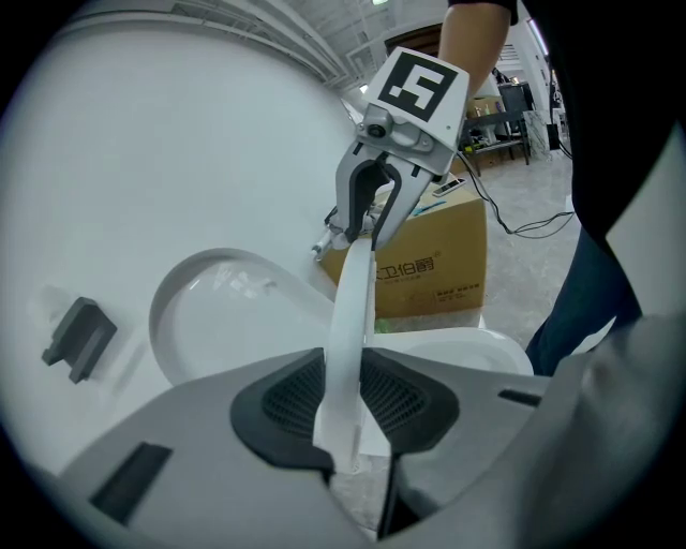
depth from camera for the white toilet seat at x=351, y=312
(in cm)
10.4 cm
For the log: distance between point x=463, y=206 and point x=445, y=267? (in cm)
28.5 cm
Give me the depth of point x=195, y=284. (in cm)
25.9 cm
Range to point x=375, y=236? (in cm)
17.1 cm
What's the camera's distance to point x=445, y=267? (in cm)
65.6 cm
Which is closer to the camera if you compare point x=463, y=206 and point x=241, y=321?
point x=241, y=321
